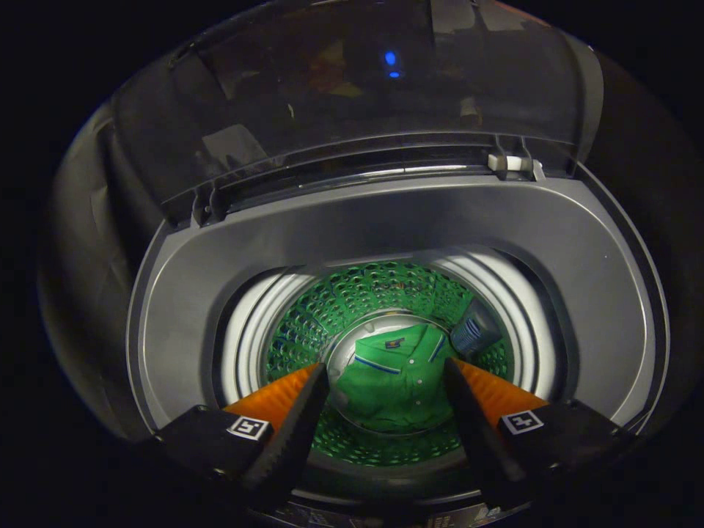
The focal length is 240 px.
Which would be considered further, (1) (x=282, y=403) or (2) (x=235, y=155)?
(2) (x=235, y=155)

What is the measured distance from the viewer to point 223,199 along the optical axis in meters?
0.172

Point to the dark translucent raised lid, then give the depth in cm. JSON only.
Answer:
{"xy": [363, 94], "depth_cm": 11.2}

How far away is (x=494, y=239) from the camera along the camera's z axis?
16.3cm

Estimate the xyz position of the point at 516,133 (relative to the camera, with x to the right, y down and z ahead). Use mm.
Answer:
(111, -109, 115)

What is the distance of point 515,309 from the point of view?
0.547ft

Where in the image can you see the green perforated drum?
(378, 307)

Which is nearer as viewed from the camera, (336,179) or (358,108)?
(358,108)

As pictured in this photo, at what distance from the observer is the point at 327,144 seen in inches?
5.68

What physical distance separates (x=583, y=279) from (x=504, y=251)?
0.273 feet

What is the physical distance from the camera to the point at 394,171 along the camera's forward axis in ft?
0.511

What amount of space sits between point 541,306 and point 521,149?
145 millimetres

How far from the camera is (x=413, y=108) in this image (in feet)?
0.385

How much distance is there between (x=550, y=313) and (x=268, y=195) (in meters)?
0.248

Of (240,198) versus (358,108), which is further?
(240,198)

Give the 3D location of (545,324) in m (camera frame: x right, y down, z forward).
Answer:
(0.153, 0.055, 0.140)

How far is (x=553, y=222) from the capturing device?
124 mm

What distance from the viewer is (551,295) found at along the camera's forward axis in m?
0.140

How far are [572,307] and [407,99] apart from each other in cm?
19.7

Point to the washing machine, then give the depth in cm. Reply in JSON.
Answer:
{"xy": [569, 250], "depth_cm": 12.0}

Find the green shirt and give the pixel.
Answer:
[394,384]
